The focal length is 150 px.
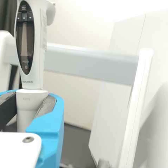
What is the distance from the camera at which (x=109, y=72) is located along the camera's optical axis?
0.261 m

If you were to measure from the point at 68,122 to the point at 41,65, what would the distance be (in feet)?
3.569

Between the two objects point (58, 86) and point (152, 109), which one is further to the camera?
point (58, 86)

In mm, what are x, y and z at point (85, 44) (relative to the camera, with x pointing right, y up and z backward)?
(10, 274, -1043)

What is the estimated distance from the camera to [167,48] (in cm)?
28.1

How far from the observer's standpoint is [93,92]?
3.561ft

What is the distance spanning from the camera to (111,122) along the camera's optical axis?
42.4 centimetres

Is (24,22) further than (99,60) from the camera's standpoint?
No

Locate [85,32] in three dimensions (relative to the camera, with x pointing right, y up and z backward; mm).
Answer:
(8, 349, -1031)

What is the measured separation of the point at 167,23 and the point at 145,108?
6.53 inches

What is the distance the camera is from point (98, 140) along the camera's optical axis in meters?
0.489

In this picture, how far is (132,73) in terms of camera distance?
25.5cm

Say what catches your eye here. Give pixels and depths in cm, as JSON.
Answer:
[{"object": "pipette", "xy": [38, 45], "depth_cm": 12.1}]

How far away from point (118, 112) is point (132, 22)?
8.93 inches

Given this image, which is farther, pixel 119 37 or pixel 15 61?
pixel 119 37

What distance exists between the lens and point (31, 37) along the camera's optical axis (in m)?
0.118

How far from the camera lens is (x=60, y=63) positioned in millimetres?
277

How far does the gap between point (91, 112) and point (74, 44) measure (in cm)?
50.8
